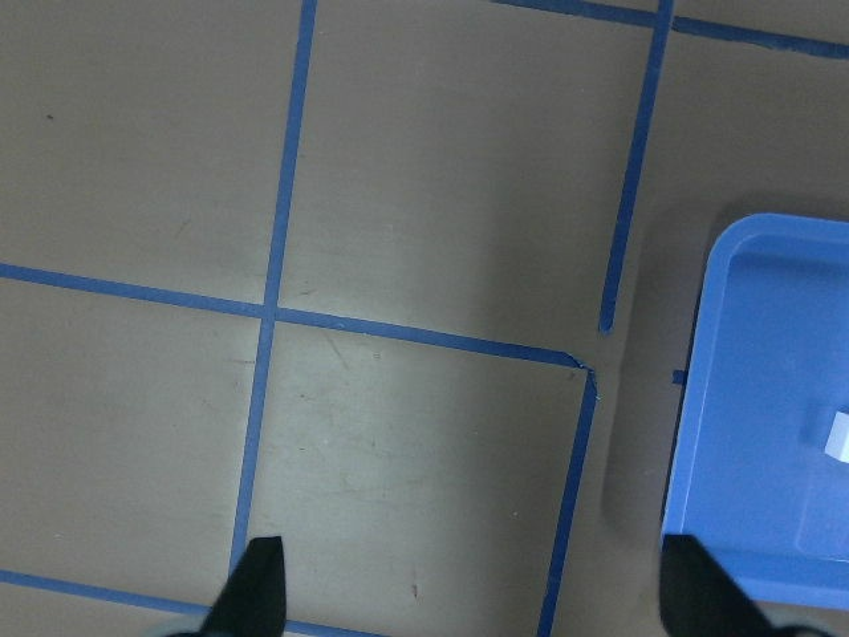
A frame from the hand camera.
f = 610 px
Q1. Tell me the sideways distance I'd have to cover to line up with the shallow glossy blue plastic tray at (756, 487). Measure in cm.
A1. right: 22.9

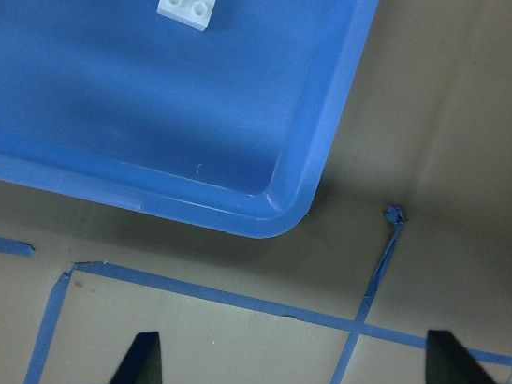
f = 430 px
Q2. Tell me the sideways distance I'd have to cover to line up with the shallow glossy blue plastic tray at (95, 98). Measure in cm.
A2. left: 12.0

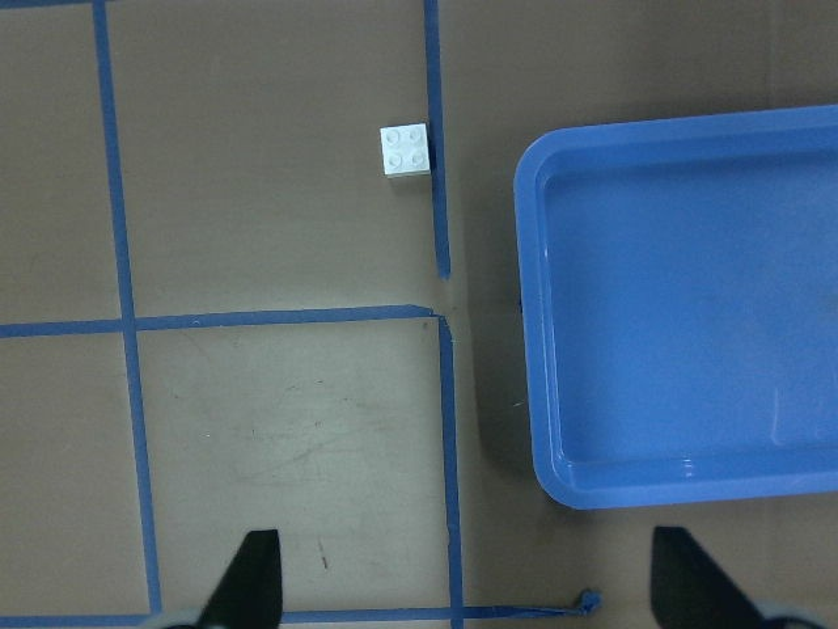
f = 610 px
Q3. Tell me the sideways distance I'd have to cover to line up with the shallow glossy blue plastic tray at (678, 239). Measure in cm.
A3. right: 17.4

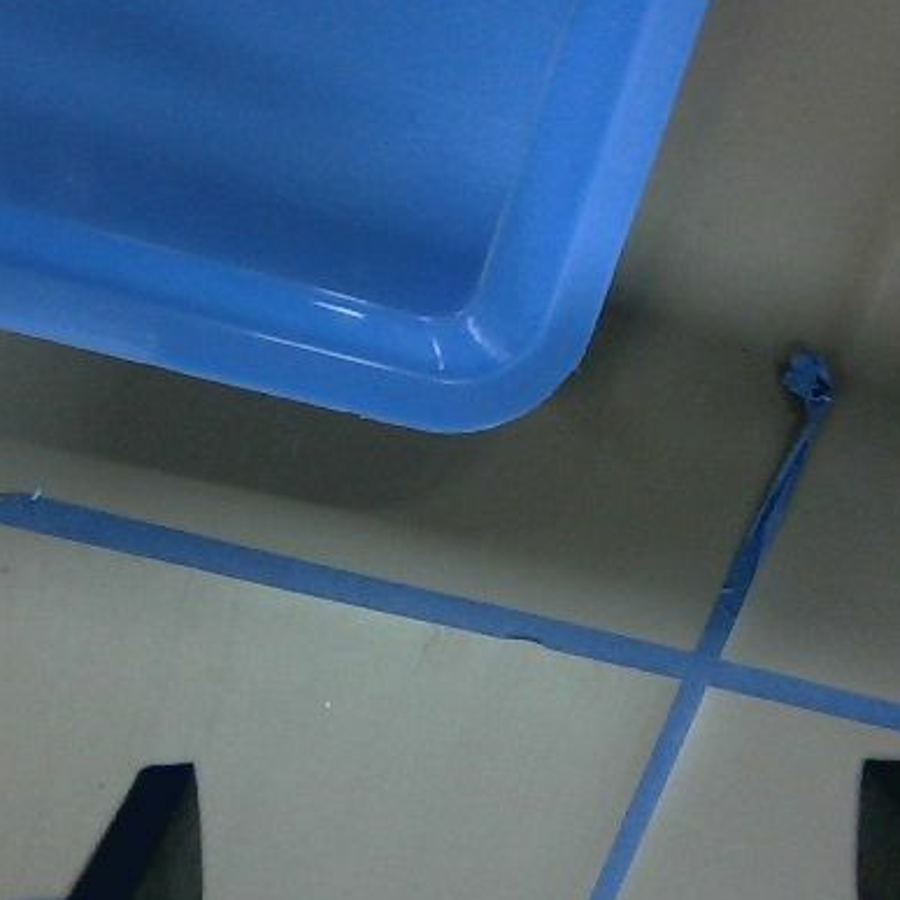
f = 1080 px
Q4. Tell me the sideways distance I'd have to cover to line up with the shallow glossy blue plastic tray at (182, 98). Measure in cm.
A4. left: 7.9

